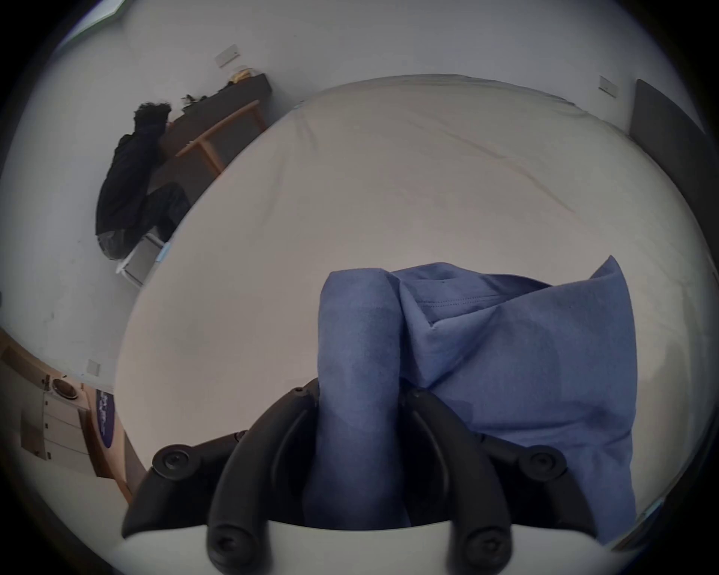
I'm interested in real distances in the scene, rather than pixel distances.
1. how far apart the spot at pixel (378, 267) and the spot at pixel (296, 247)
About 93 millimeters.
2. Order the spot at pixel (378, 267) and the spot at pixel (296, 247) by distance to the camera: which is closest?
The spot at pixel (378, 267).
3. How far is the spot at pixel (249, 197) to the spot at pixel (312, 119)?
About 358 millimeters.
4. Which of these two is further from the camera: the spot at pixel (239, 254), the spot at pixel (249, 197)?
The spot at pixel (249, 197).
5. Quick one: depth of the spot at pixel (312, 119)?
About 462 millimeters.
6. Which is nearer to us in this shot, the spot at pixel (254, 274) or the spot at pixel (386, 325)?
The spot at pixel (386, 325).
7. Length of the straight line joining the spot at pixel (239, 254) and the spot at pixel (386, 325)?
About 208 millimeters.
